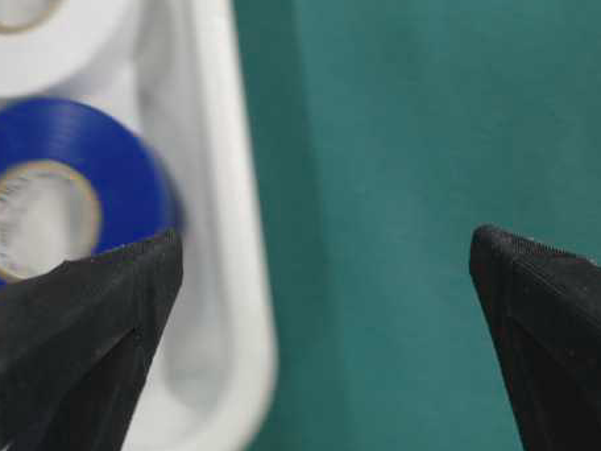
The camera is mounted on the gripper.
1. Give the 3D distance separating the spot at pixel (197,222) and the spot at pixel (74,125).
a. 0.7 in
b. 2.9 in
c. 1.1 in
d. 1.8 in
d
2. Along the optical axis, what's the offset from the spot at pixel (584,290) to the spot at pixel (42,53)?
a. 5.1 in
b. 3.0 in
a
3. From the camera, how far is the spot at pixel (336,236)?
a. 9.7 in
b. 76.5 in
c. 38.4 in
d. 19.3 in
a
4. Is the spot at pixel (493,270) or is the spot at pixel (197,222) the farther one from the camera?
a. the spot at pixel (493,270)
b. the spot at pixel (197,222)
b
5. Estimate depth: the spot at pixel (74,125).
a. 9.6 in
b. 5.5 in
a
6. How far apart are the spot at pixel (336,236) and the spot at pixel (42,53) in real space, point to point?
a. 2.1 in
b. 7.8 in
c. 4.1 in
c
